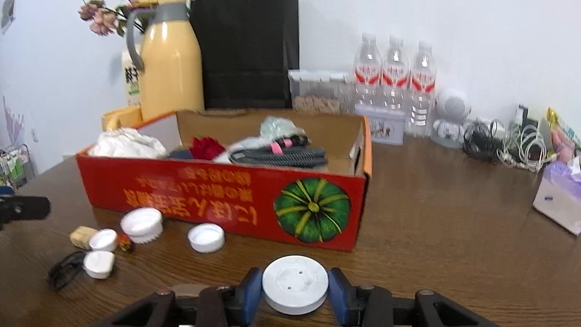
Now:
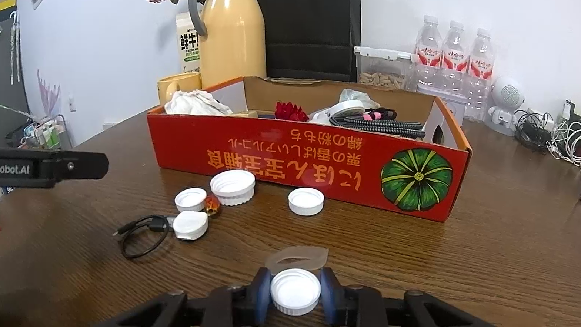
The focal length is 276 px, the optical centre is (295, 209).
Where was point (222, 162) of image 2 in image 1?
[137, 201]
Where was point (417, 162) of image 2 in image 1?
[308, 193]
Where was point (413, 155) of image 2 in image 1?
[303, 186]
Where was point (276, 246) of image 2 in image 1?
[171, 284]
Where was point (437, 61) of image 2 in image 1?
[376, 79]
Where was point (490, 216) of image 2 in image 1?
[412, 240]
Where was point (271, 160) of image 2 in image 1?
[175, 199]
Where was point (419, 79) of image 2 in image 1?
[359, 99]
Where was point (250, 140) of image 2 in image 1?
[156, 180]
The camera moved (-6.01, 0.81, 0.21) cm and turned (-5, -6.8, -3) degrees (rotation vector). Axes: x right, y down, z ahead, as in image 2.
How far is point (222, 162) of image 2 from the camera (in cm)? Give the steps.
Same point in image 1: (137, 201)
Lens distortion: too large to triangulate
Depth ≈ 27.0 cm
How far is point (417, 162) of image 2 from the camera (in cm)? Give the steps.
Same point in image 1: (308, 193)
Lens distortion: too large to triangulate
Depth ≈ 20.0 cm
